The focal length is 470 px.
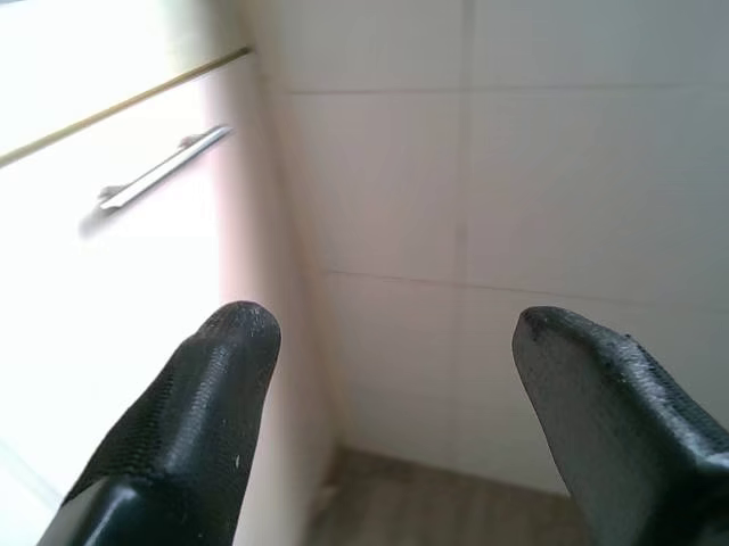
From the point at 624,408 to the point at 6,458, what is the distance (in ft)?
1.29

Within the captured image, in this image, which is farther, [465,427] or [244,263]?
[465,427]

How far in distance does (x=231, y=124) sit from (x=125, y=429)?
0.53m

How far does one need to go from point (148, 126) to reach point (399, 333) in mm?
476

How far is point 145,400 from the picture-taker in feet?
0.21

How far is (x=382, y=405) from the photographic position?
868 millimetres

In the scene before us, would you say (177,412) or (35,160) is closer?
(177,412)

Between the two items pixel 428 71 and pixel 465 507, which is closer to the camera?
pixel 428 71

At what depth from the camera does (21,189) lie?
0.31 meters

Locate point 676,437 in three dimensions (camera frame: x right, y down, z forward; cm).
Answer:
(3.9, 2.1, 5.8)

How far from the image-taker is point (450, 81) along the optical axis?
466 mm

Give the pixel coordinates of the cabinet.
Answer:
(103, 261)

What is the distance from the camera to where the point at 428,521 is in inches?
31.96

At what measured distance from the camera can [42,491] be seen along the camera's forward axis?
340mm

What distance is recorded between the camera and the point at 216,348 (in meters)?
0.08

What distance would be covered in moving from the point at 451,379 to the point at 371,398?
6.76 inches

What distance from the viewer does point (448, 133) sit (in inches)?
19.73

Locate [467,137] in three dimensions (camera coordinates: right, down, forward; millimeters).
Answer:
(109, -147, 497)
